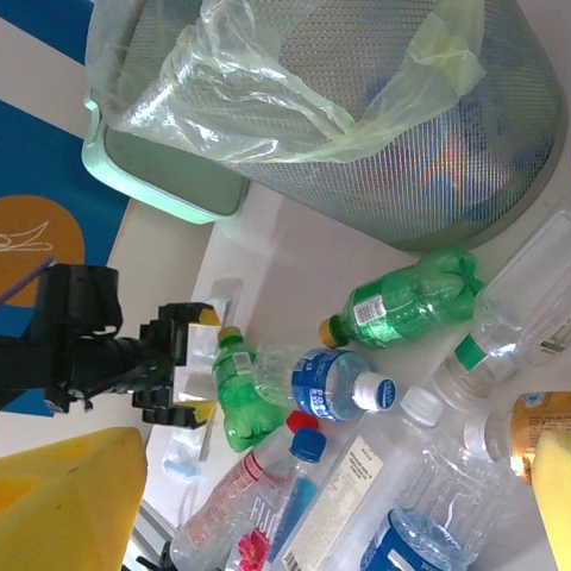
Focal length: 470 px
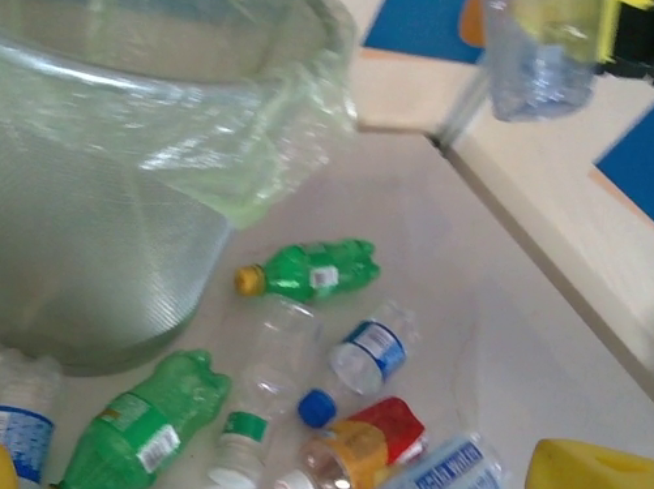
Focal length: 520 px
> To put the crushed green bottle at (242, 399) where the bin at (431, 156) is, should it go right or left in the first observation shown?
Right
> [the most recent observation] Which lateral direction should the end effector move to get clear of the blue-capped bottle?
Left
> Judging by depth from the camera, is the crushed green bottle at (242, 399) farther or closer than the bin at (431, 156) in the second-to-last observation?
Farther
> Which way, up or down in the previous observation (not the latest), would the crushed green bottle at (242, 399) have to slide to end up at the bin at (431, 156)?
Up
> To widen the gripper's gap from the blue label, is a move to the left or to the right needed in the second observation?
Right
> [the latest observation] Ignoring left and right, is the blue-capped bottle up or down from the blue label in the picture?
Up
